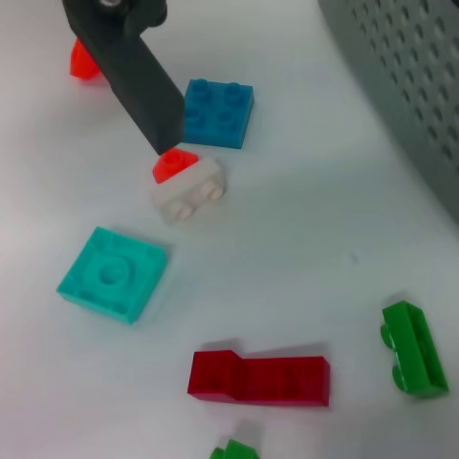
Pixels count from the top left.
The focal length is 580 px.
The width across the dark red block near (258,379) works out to 16mm.
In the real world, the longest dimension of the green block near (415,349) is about 33mm.
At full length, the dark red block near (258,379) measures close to 50mm.
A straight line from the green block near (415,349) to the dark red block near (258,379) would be 56mm long.
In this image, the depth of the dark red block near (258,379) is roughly 206mm.
